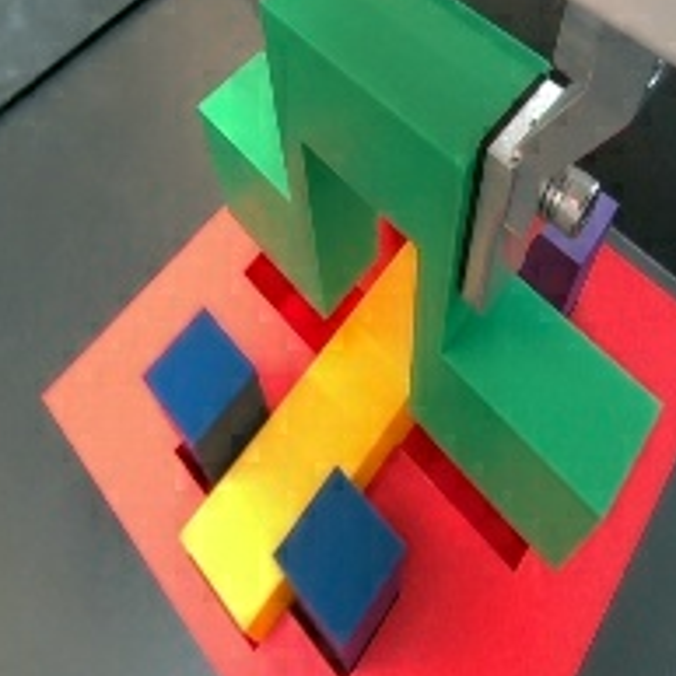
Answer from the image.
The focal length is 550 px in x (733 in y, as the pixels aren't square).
Now find how far the spot at (264, 239) is from the spot at (390, 422). Use m. A rough figure will do. 0.07 meters
Now find how far the spot at (299, 464) is from the spot at (246, 274). Use m. A rough figure will do. 0.10 meters
Now find how far the spot at (113, 211) is from the spot at (499, 330). Use m. A rough figure will do. 0.30 meters
